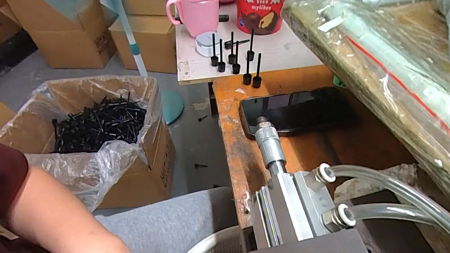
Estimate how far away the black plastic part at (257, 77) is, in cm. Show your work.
Edges: (261, 53), (255, 88)
Physical size ≈ 6.0 cm
Size in pixels = √((261 - 255)² + (88 - 53)²) = 36 px
Focal length ≈ 220 px
Distance = focal length × physical size / size in pixels = 220 × 6.0 / 36 = 36.7 cm
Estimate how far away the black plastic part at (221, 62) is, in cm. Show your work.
Edges: (221, 38), (221, 72)
Physical size ≈ 6.2 cm
Size in pixels = 72 - 38 = 34 px
Distance = focal length × physical size / size in pixels = 220 × 6.2 / 34 = 40.1 cm
